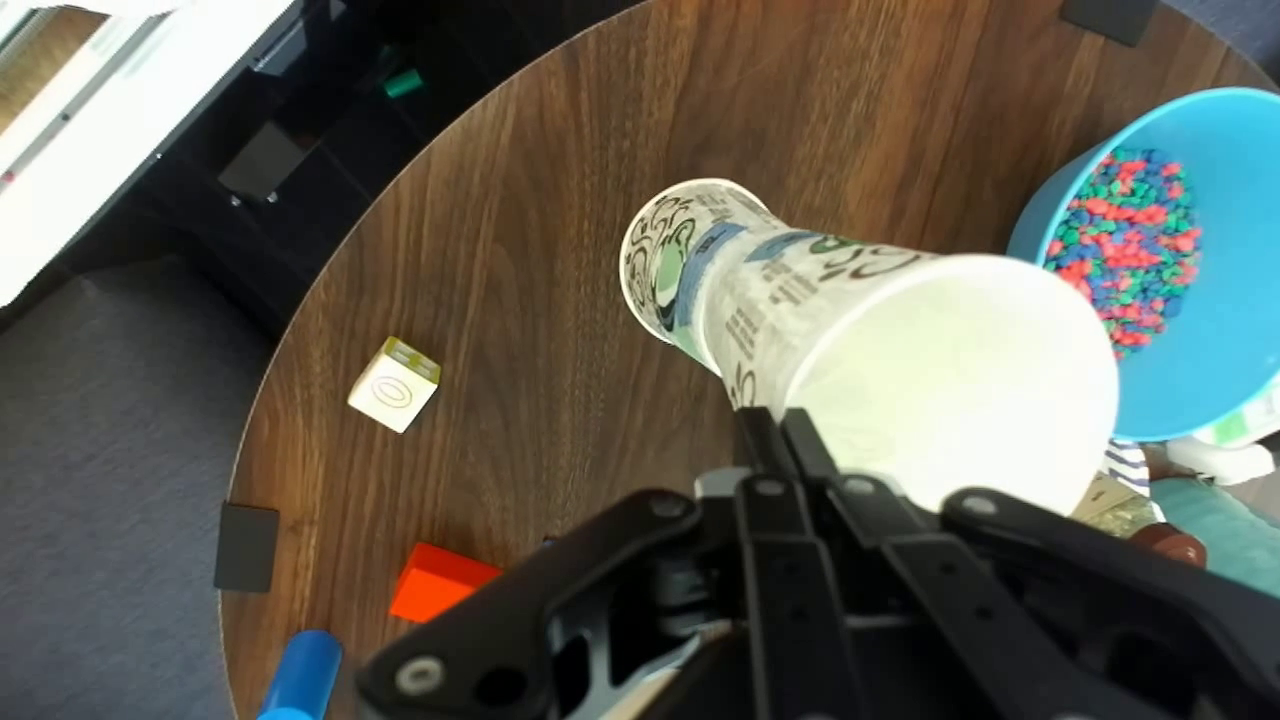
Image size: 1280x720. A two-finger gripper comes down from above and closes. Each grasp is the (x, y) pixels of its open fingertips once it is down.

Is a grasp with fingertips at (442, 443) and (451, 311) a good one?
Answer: No

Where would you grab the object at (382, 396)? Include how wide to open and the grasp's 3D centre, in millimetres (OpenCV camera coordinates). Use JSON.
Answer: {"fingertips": [[350, 348], [442, 405]], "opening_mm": 52, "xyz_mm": [-124, 6, 367]}

